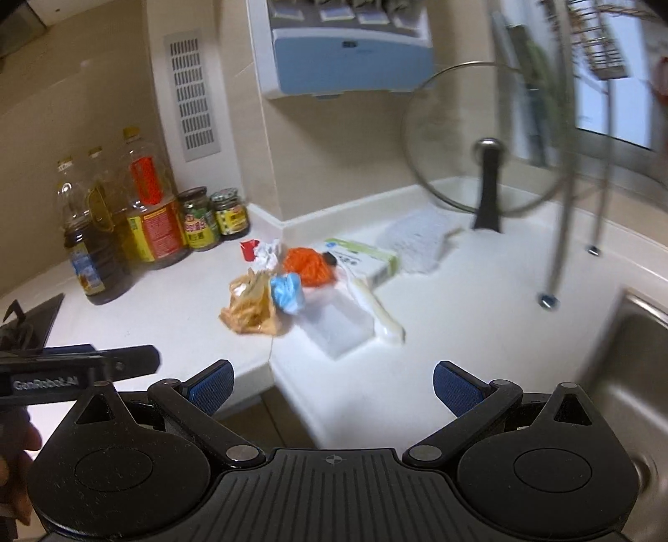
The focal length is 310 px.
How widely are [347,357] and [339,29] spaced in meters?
0.44

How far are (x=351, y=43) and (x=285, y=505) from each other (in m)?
0.50

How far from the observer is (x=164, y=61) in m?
0.44

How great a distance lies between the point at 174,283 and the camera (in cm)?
50.3

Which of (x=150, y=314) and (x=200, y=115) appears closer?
(x=150, y=314)

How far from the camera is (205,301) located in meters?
0.44

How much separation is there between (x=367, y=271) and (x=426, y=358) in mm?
148

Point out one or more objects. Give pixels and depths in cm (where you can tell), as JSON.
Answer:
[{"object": "tan plastic bag", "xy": [253, 315], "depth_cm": 33.6}, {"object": "steel sink", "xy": [626, 359]}]

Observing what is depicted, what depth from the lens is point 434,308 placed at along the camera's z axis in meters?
0.36

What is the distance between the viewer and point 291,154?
1.511 ft

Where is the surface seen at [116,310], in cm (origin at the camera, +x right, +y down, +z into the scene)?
(-37.3, 3.8, 45.3)

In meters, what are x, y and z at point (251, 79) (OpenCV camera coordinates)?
(-0.125, -0.330, 0.400)

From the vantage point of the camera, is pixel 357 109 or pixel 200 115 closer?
pixel 357 109

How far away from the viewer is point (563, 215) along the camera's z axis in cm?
27.1

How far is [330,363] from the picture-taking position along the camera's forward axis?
0.31m

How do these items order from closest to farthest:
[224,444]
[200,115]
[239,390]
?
1. [224,444]
2. [239,390]
3. [200,115]

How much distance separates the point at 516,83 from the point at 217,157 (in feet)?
2.17

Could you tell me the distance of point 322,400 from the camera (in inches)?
10.60
